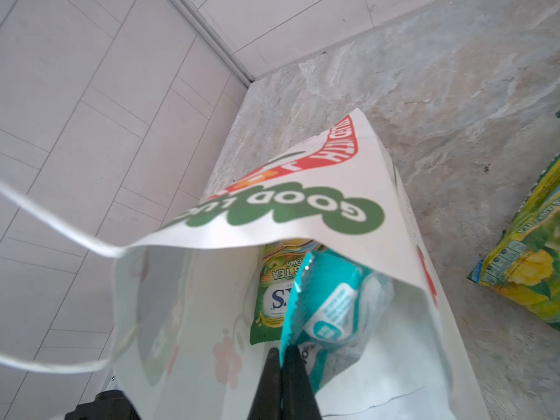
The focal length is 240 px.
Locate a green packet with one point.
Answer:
[272, 302]

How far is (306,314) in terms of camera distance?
91mm

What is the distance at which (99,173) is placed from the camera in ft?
1.836

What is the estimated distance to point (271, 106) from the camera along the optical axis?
0.605 meters

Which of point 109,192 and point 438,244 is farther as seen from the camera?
point 109,192

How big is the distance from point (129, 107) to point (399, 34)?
0.591 m

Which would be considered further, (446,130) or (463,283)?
(446,130)

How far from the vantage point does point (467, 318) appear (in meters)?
0.213

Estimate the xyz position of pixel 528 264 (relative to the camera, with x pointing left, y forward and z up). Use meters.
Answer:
(-0.197, 0.181, -0.040)

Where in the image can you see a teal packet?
[330, 309]

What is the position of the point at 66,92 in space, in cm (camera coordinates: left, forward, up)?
(44.1, 51.2, 22.6)

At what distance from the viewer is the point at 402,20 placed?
437 millimetres

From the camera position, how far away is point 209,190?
64.8cm

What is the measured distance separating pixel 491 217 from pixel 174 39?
0.753 meters

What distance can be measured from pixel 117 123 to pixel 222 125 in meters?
0.275

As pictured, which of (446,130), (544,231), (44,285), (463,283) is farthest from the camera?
(44,285)

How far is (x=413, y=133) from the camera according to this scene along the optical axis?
1.070ft

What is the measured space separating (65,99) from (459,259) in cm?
73.5

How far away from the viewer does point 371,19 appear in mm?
478
